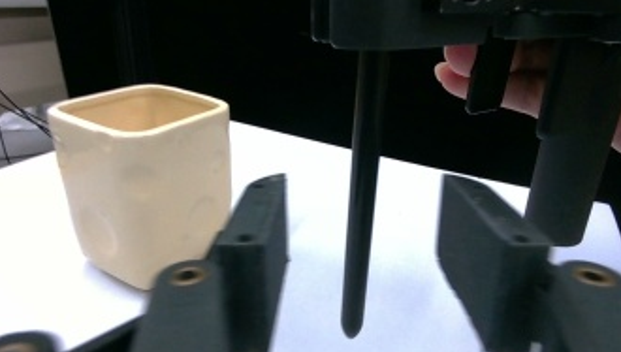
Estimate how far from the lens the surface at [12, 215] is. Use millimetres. Roughly 336 mm.
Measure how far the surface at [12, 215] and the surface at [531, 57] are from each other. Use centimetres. Roughly 38.5 cm.
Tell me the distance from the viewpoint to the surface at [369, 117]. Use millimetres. Roughly 91 mm.
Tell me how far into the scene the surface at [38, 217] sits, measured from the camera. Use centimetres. Roughly 33.6 cm.
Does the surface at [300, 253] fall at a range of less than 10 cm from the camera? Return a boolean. False
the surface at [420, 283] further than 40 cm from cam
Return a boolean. False
